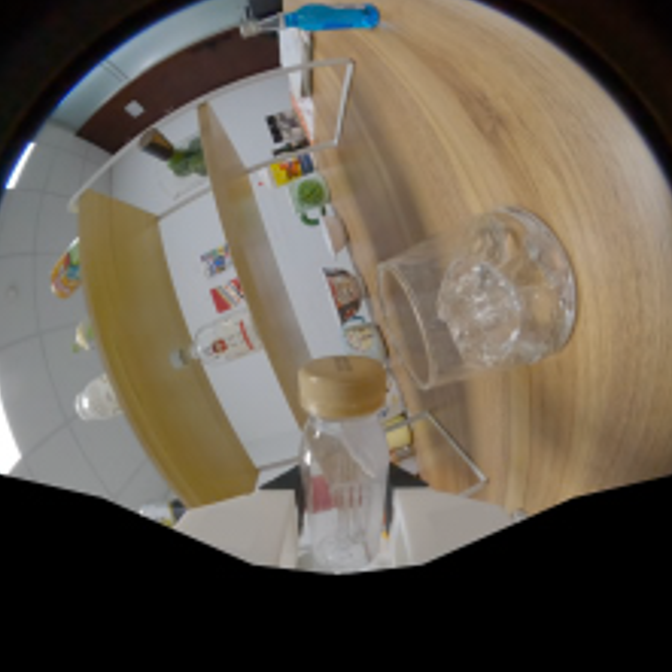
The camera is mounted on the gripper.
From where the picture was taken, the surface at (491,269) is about 8.5 centimeters away.
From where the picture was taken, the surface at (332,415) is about 9.3 centimeters away.
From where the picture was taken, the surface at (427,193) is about 18.2 centimeters away.
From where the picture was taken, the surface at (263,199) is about 184.6 centimeters away.
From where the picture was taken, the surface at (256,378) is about 209.5 centimeters away.
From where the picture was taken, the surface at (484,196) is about 12.0 centimeters away.
